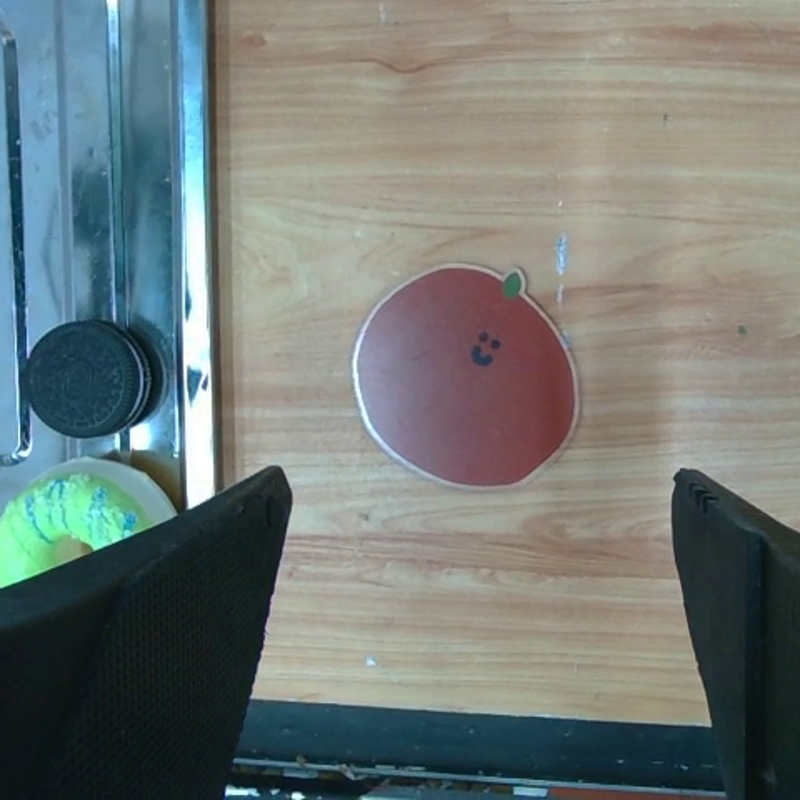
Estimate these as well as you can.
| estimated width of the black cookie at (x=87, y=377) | 4.9 cm. |
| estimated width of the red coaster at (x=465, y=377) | 8.1 cm. |
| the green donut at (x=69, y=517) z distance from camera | 25.8 cm. |
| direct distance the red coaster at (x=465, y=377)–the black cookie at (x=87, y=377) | 14.6 cm. |
